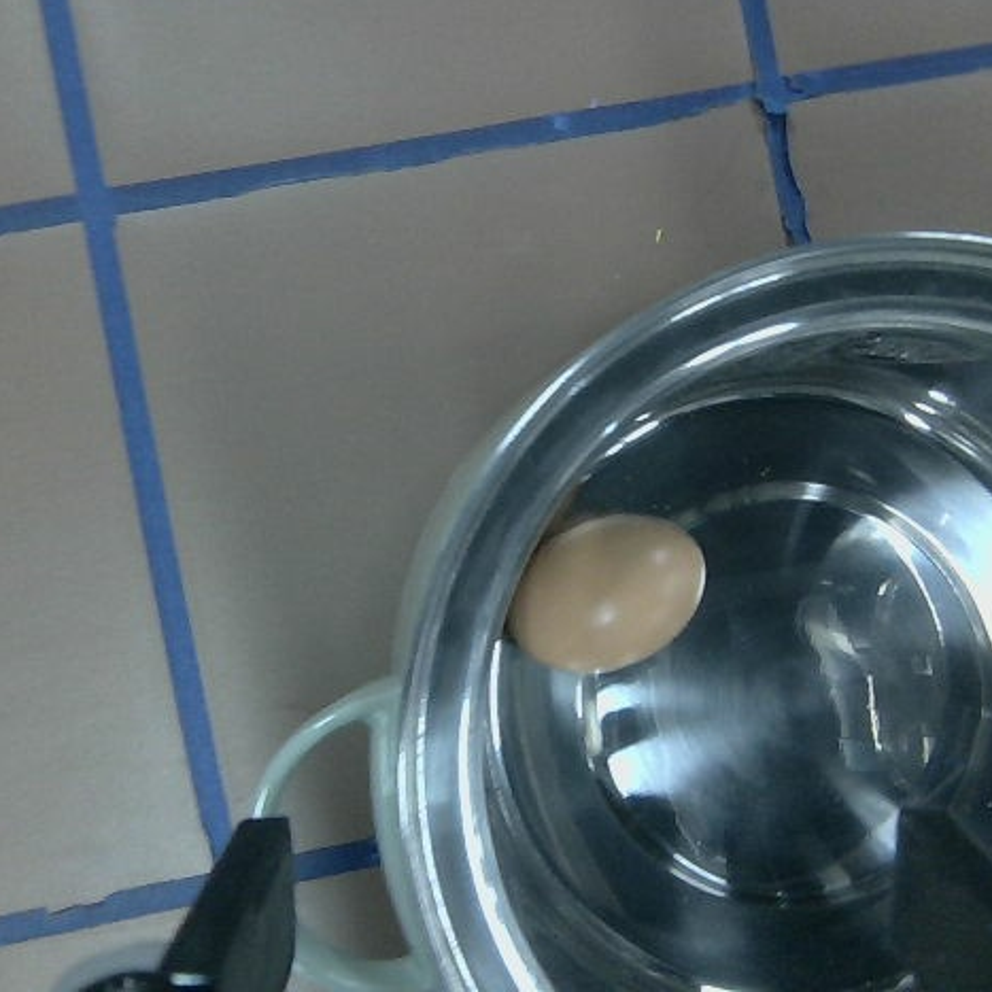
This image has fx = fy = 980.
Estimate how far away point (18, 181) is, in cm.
33.9
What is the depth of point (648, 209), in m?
0.354
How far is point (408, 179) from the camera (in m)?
0.348
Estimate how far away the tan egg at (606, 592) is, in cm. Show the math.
Physical span ≈ 4.4 cm
Endpoints: (606, 517), (606, 670)
Apparent span = 670 - 517 = 153 px
Depth = focal length * physical span / apparent span = 980 * 4.4 / 153 = 28.2 cm
